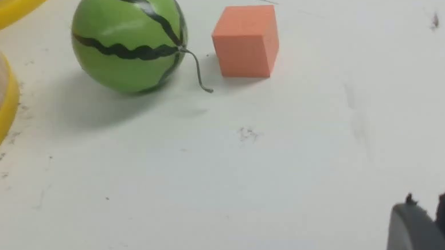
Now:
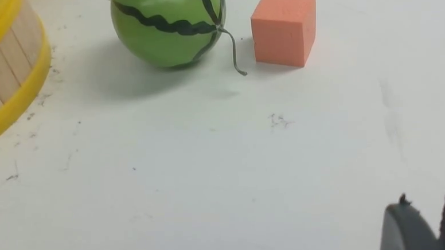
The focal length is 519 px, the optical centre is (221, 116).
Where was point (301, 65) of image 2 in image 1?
[266, 75]
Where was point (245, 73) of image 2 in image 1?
[211, 90]
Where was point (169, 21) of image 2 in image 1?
[129, 48]
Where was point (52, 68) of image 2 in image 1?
[21, 105]
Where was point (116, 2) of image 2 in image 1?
[76, 34]
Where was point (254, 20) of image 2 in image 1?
[215, 37]
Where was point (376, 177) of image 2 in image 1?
[347, 181]
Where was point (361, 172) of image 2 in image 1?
[332, 178]
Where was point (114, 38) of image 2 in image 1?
[79, 69]
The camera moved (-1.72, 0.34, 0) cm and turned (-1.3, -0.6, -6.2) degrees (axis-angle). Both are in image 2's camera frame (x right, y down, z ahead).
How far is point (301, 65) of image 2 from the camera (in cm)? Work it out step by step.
Match in image 1: (266, 75)
Lens distortion: small
With the camera's turn undone = (266, 75) rotated by (1.3, 0.6, 6.2) degrees = (276, 69)
Shift in x = 276 - 301 = -25 px
Pixels from centre = 276 - 221 = 55 px
Depth = (focal length × move right - pixels from centre × move ahead) / shift = (519 × (-1.72) - 55 × 0) / (-25) = (-892.68 - 0) / (-25) = -892.68 / (-25) = 35.7 cm
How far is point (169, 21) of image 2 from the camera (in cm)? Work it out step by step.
Match in image 1: (129, 48)
Lens distortion: small
With the camera's turn undone = (129, 48) rotated by (1.3, 0.6, 6.2) degrees = (143, 27)
Shift in x = 143 - 169 = -26 px
Pixels from centre = 143 - 221 = -78 px
Depth = (focal length × move right - pixels from centre × move ahead) / shift = (519 × (-1.72) - (-78) × 0) / (-26) = (-892.68 - 0) / (-26) = -892.68 / (-26) = 34.3 cm
